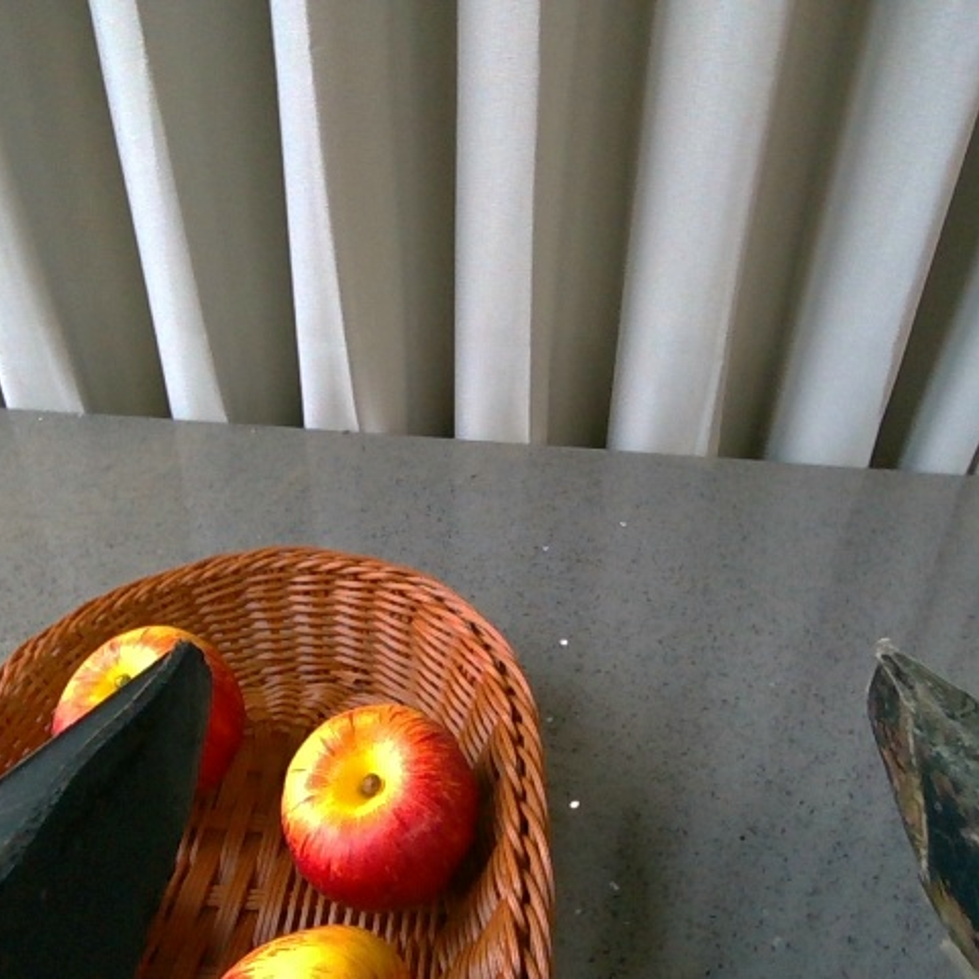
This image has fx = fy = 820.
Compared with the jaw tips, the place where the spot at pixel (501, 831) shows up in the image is lower.
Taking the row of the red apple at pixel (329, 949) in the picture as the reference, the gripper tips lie above it.
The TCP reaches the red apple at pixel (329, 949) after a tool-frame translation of 4.5 cm to the left, 15.3 cm down and 5.6 cm forward.
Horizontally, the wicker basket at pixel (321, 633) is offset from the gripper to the left.
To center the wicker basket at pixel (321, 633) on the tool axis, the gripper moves 7.8 cm to the left and 19.5 cm down.
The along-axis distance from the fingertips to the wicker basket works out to 24.7 cm.
